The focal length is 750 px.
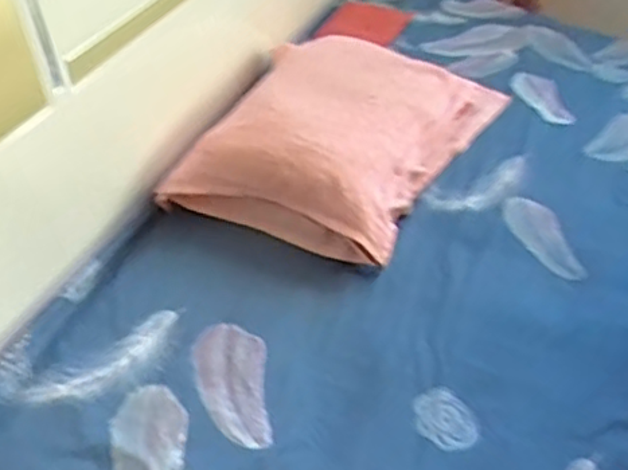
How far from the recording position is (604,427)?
1044 millimetres

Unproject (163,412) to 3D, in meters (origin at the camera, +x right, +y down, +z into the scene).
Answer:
(-0.193, 0.228, 0.956)

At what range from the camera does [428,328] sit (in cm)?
111.2

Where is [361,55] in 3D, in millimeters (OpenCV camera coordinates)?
(79, -302, 1271)

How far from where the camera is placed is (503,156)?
4.485 ft

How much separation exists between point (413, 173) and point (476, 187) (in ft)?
0.39

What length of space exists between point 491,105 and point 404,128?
22.7cm

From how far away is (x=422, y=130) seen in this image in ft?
4.43

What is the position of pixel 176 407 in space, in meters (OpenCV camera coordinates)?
(-0.177, 0.224, 0.965)

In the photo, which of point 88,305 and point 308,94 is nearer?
point 88,305

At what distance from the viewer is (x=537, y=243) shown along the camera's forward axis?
1223mm

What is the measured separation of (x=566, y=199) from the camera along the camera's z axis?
50.74 inches

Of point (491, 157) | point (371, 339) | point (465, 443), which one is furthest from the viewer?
point (491, 157)

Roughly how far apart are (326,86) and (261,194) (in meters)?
0.22

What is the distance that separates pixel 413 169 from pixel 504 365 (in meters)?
0.38

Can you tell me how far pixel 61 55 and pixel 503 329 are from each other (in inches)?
28.57

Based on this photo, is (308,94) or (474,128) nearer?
(308,94)

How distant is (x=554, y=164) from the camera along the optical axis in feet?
4.48

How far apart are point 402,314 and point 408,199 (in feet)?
0.71

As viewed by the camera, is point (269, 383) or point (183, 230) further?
point (183, 230)

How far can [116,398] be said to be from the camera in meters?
0.96

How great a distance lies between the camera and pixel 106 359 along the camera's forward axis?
39.43 inches

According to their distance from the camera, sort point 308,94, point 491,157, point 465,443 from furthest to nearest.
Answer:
point 491,157 → point 308,94 → point 465,443
